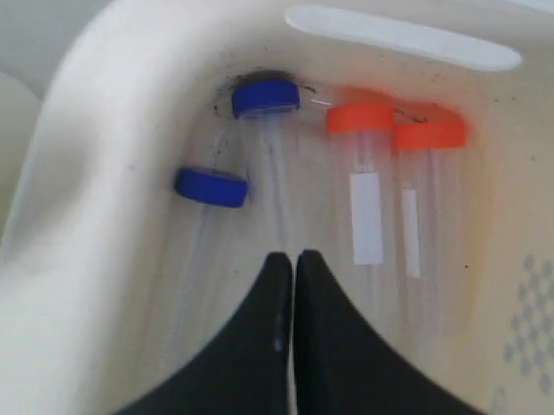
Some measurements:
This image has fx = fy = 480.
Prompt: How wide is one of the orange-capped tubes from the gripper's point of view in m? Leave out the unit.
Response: 0.016

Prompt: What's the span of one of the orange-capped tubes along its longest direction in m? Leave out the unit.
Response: 0.034

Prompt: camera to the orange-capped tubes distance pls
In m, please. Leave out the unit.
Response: 0.240

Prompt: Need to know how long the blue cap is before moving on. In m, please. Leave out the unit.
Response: 0.032

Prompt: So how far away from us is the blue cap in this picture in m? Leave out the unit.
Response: 0.230

